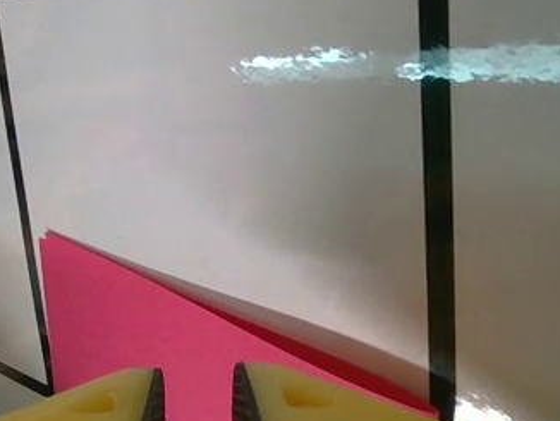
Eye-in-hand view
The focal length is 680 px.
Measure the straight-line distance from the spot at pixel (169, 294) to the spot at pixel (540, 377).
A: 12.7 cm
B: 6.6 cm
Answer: B
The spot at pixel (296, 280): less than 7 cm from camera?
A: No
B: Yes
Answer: A
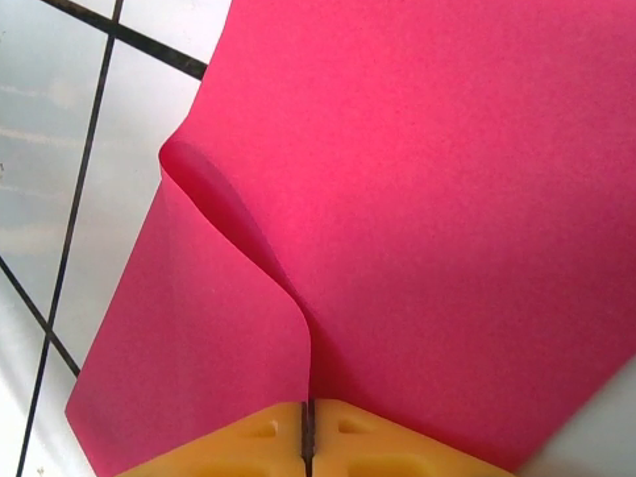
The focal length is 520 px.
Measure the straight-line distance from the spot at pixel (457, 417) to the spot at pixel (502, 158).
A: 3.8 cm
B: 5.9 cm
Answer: A
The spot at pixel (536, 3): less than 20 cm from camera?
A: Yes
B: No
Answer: A
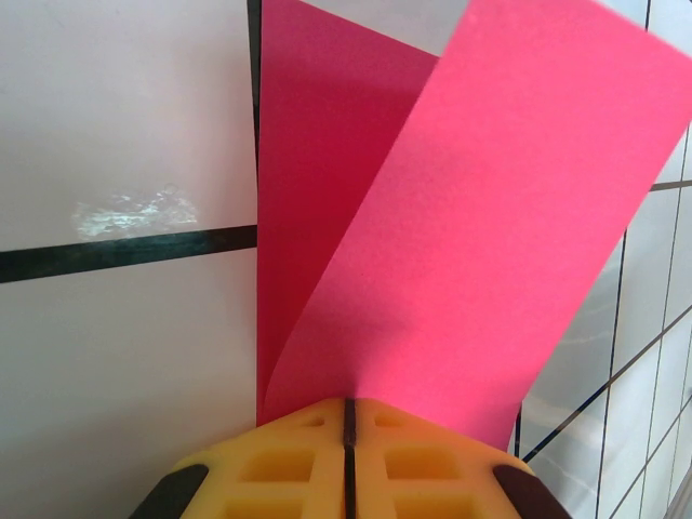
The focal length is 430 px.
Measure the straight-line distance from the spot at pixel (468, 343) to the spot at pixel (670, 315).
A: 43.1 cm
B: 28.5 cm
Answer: B
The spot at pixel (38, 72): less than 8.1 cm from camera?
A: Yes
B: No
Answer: A
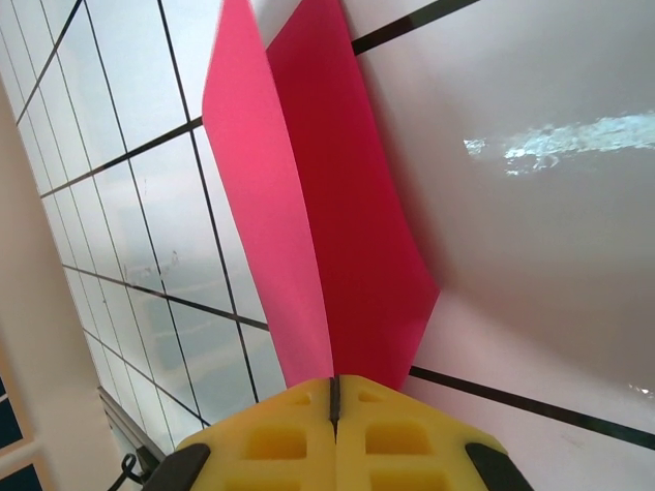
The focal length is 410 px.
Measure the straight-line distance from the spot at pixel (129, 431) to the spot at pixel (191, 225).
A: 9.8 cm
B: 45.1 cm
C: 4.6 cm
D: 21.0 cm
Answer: B
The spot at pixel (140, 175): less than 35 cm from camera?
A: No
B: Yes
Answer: B
